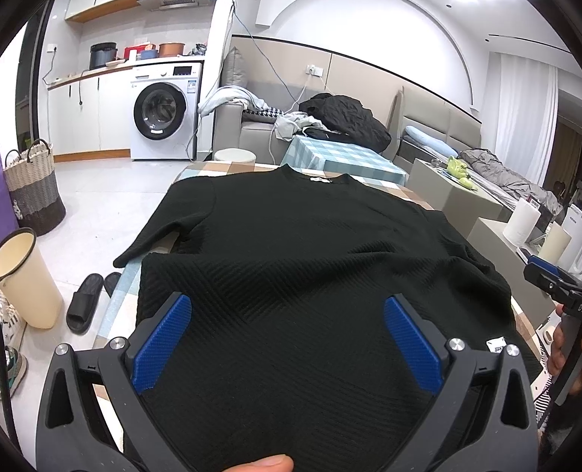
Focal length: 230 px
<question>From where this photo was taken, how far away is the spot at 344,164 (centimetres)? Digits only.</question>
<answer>127.4</answer>
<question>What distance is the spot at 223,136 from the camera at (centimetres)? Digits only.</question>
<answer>190.7</answer>
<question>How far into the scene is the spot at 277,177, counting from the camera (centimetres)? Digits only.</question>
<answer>72.7</answer>
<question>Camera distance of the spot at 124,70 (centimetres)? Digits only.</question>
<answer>155.3</answer>
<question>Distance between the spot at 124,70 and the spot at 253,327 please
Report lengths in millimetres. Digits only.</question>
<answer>2920</answer>
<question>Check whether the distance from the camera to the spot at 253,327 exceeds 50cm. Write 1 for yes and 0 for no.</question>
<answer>0</answer>
